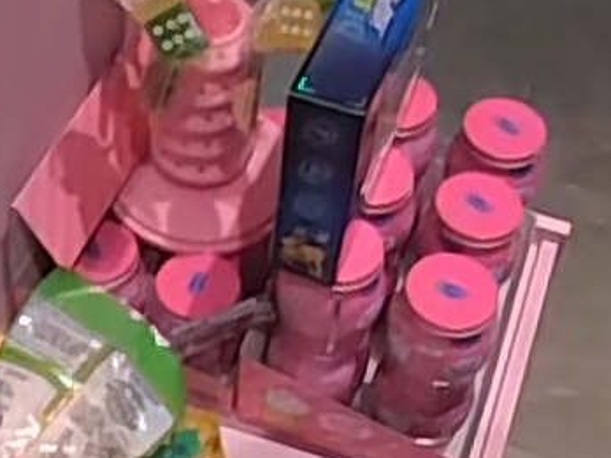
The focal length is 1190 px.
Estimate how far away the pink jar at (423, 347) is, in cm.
72.9
